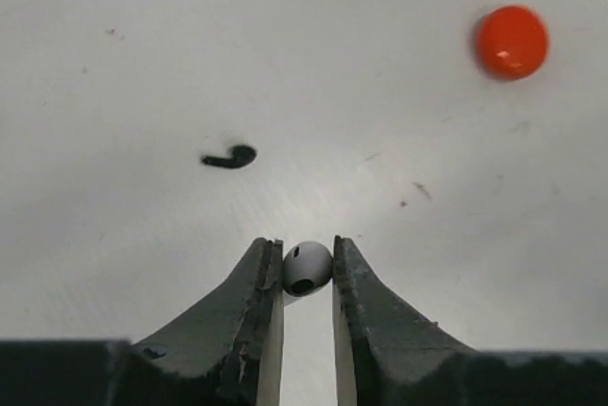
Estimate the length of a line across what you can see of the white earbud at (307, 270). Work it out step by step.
Actual size ~ 1.4 cm
Edges: (307, 242), (307, 294)
Apparent size = 294 - 242 = 52 px
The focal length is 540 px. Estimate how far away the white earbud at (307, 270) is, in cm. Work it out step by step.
Depth = focal length * actual size / apparent size = 540 * 1.4 / 52 = 14.5 cm
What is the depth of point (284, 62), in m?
0.341
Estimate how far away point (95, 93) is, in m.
0.317
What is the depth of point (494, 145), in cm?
36.5
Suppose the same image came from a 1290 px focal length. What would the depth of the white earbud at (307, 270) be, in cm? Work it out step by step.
Depth = focal length * actual size / apparent size = 1290 * 1.4 / 52 = 34.7 cm
